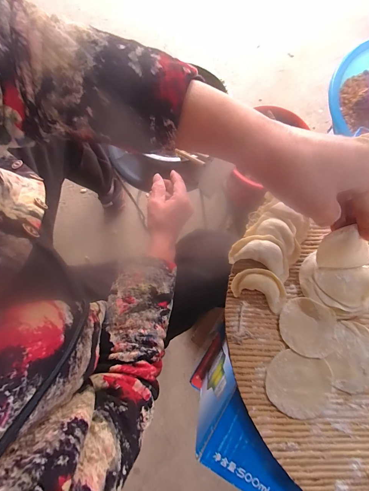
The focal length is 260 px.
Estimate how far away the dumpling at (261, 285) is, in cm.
26.0
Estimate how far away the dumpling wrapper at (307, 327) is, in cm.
25.5
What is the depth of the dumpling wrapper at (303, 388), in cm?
24.6
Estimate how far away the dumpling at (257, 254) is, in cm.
26.8
